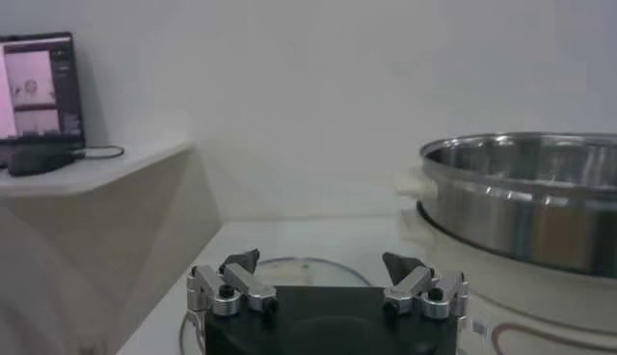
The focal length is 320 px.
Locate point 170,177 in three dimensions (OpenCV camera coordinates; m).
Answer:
(-0.351, -0.004, 0.794)

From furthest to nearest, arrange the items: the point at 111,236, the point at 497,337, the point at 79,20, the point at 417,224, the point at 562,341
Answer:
the point at 111,236
the point at 79,20
the point at 417,224
the point at 497,337
the point at 562,341

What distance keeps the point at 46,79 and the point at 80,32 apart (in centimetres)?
13.3

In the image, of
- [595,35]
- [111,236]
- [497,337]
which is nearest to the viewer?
[497,337]

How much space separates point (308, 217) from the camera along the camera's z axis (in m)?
0.78

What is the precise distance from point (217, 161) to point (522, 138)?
62.1 cm

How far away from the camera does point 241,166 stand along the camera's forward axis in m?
0.77

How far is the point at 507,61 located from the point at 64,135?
1000mm

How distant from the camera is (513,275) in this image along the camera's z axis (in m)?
0.30

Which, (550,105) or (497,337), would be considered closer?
(497,337)

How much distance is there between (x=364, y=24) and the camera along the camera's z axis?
2.159 ft

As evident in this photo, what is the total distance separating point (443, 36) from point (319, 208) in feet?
1.51

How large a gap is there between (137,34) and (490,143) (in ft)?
2.48

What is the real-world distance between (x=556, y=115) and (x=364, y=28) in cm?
43.8

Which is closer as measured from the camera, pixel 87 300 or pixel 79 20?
pixel 79 20

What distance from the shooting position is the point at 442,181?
35.1cm

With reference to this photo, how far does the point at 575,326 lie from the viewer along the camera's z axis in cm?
28.7

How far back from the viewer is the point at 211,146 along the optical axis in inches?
30.00

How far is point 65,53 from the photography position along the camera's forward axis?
706 mm

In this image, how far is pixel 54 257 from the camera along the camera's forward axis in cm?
90.1

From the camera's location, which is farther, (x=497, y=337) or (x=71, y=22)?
(x=71, y=22)

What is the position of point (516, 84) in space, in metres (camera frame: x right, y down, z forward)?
(0.428, -0.195, 0.651)

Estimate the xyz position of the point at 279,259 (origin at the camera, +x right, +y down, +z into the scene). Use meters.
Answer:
(-0.059, 0.153, 0.605)
